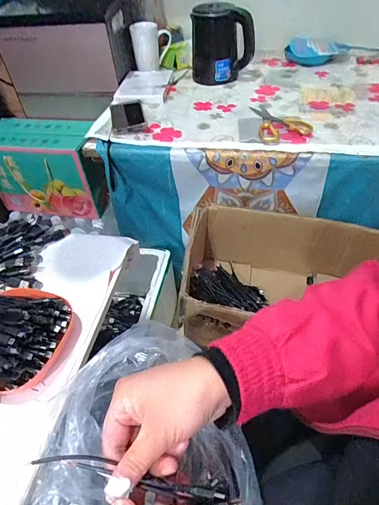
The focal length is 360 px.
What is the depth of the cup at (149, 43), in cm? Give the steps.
Endpoints: (149, 21), (149, 71)
Physical span: about 14.4 cm
Span in the image = 71 - 21 = 50 px
Distance from the camera = focal length * physical span / span in the image = 360 * 14.4 / 50 = 103.7 cm
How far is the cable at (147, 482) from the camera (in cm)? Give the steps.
Endpoints: (38, 459), (227, 498)
Physical span: about 15.1 cm
Span in the image = sqrt((227 - 38)^2 + (498 - 459)^2) = 193 px
Distance from the camera = focal length * physical span / span in the image = 360 * 15.1 / 193 = 28.2 cm
